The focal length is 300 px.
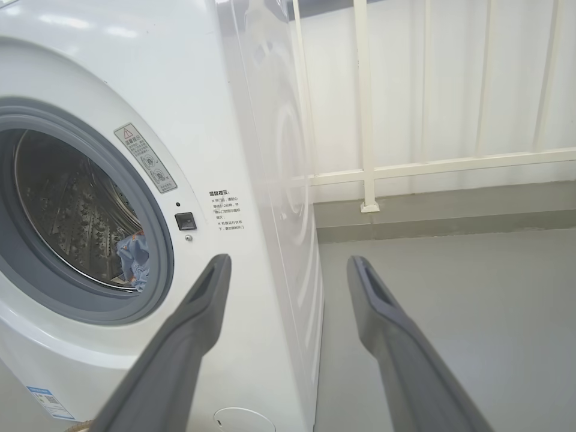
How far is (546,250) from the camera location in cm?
94.0

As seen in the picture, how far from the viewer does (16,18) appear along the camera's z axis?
268mm

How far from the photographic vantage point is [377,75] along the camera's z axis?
1.153m

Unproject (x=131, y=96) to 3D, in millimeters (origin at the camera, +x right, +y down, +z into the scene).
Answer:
(-148, -112, 282)

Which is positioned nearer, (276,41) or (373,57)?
(276,41)

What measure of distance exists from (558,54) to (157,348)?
146.0 centimetres

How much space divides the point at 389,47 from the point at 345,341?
1028mm

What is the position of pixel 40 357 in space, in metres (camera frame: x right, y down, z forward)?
(-0.452, 0.258, 0.493)

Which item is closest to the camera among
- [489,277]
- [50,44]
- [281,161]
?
[50,44]

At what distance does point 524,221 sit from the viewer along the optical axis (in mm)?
1056

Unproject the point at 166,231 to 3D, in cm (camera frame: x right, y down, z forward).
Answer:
(-15.2, 2.0, 36.2)

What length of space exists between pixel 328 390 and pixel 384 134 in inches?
38.62

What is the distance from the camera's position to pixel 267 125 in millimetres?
375

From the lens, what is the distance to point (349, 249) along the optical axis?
44.39 inches

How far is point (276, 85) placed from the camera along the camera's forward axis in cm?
43.4

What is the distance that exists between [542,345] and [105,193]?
1121 mm

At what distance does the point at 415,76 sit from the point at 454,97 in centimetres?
16.5

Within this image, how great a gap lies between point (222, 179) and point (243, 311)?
0.173 metres

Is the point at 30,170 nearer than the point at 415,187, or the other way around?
the point at 30,170

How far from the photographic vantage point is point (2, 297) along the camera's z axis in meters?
0.468

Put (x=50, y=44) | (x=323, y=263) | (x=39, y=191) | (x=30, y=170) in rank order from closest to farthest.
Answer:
(x=50, y=44) < (x=30, y=170) < (x=39, y=191) < (x=323, y=263)

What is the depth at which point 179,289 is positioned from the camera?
1.305 feet
